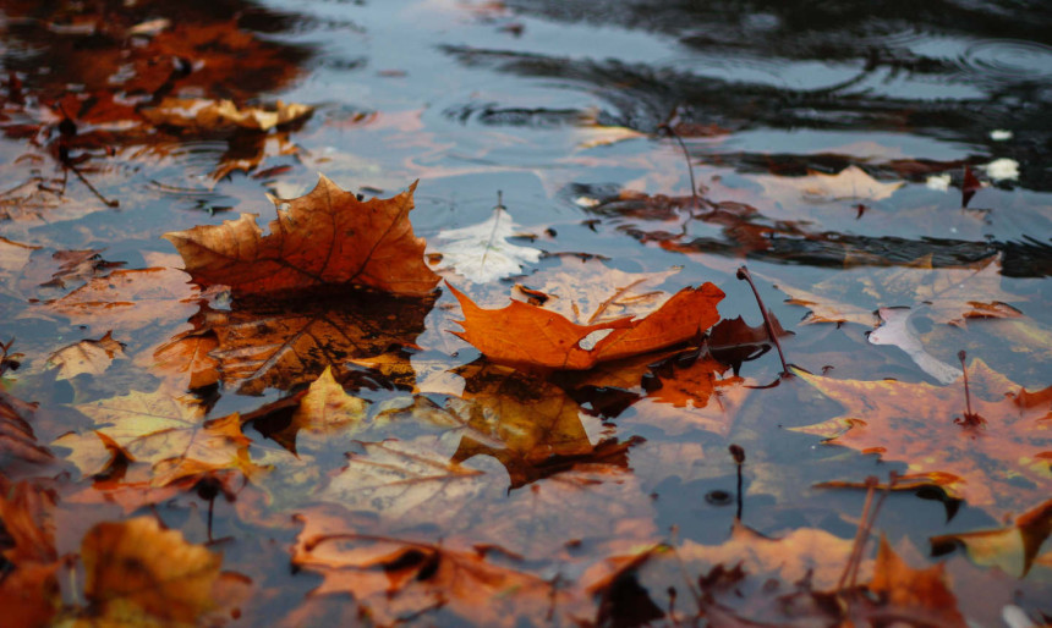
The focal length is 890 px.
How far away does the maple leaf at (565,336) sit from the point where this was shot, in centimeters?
40.4

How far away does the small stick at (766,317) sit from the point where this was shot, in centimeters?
44.4

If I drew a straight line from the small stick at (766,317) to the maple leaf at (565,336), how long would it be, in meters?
0.110

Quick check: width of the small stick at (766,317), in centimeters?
0.3

